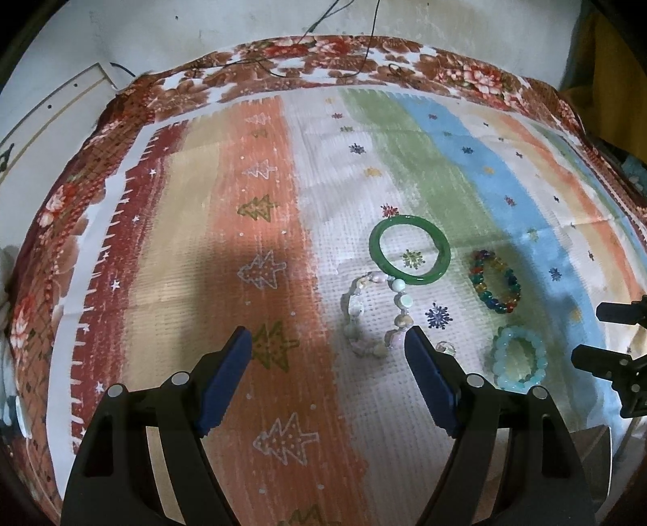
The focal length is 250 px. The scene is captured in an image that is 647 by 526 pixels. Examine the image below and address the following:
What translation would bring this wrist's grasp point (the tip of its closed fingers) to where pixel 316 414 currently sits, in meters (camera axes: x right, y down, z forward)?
(-0.007, 0.062, 0.013)

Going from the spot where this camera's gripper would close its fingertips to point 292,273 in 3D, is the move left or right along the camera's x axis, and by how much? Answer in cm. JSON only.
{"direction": "left", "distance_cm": 2.8}

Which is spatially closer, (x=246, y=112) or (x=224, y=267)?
(x=224, y=267)

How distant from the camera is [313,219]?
9.16 inches

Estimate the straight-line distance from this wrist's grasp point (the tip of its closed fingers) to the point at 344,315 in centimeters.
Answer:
5.5

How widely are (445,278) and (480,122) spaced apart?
449 mm

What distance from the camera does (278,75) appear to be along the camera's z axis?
1.540 feet

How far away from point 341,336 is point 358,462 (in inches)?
3.66

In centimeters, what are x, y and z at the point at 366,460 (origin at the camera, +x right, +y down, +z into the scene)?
(2.5, 12.6, 12.5)

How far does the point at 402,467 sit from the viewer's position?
0.121 m

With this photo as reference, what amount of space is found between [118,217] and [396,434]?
0.386m

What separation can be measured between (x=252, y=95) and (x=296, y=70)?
0.182m

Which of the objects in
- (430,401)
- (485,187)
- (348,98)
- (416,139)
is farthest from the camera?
(348,98)

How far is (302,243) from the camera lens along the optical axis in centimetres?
21.8

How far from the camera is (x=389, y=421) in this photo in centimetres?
14.1

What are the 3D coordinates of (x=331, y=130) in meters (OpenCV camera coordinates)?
(0.006, -0.201, 0.327)

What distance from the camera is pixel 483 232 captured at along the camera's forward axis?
23.4cm

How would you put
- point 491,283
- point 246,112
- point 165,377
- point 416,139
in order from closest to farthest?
point 165,377 → point 491,283 → point 416,139 → point 246,112

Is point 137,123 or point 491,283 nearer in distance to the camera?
point 491,283

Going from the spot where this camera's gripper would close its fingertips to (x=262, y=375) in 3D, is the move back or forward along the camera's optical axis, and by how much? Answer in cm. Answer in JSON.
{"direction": "forward", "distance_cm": 2.7}

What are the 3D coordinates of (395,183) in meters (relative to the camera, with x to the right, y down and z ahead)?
(0.078, -0.096, 0.267)

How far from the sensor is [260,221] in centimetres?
23.1

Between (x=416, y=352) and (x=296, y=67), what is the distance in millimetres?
699

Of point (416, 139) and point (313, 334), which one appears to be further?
point (416, 139)

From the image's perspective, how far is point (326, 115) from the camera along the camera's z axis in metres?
0.355

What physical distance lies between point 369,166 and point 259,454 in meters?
0.308

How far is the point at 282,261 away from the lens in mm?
208
